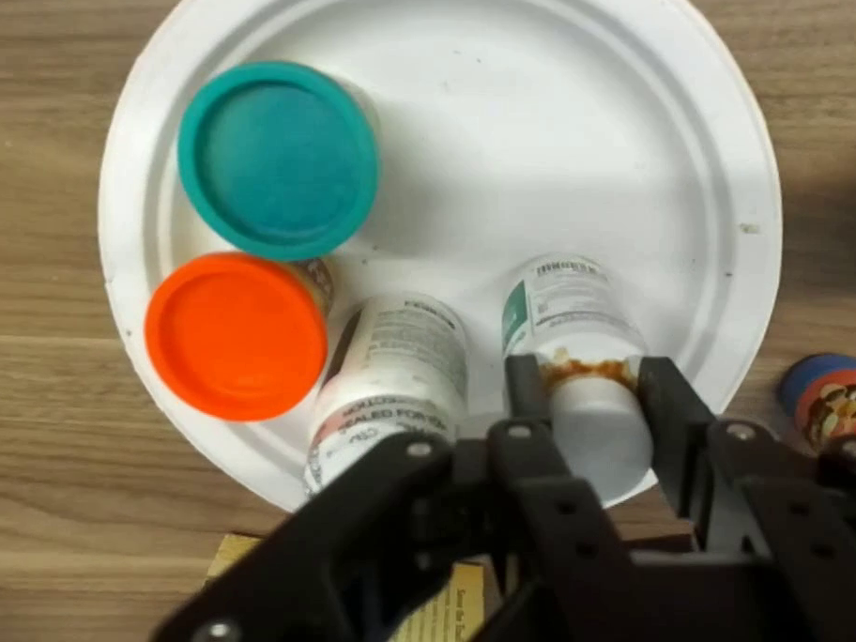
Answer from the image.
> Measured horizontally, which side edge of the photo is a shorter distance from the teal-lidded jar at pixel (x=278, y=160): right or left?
Left.
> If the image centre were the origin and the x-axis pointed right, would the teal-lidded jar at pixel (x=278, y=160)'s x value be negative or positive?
Negative.
